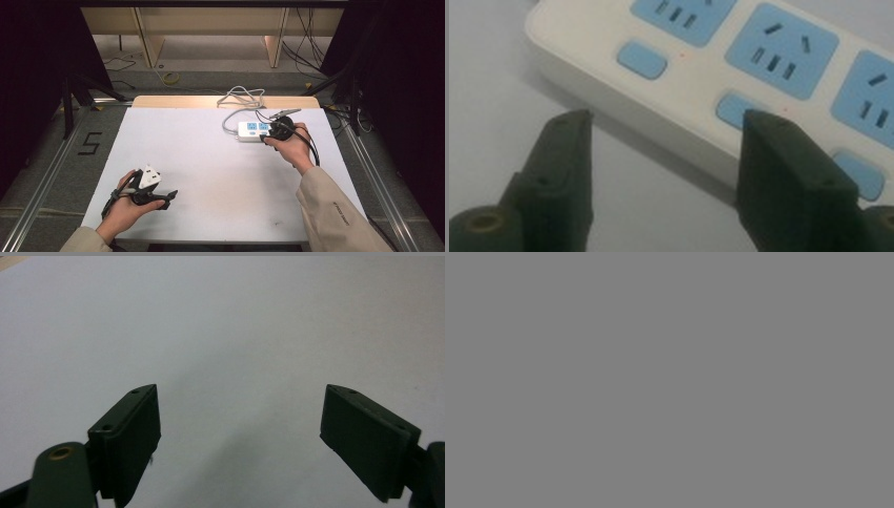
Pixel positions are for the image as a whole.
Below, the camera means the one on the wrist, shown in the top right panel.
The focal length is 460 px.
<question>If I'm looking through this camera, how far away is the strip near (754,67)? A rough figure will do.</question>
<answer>17 cm</answer>
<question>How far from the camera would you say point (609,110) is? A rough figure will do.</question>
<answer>18 cm</answer>
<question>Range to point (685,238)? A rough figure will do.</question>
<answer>17 cm</answer>
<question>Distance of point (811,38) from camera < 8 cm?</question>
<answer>No</answer>
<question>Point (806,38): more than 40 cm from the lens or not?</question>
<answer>No</answer>
